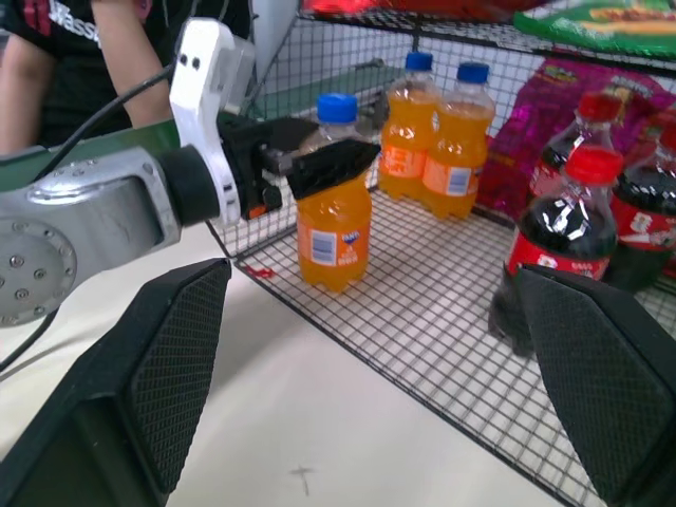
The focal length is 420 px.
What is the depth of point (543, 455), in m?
0.253
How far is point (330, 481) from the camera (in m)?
0.236
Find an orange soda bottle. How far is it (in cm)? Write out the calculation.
Location: (456, 157)
Opposite edges: (443, 217), (478, 63)
Size in pixels = √((478 - 443)² + (217 - 63)²) = 158 px
True size ≈ 15.8 cm
Depth = focal length · true size / size in pixels = 420 · 15.8 / 158 = 42.0 cm
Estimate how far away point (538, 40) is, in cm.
22.9
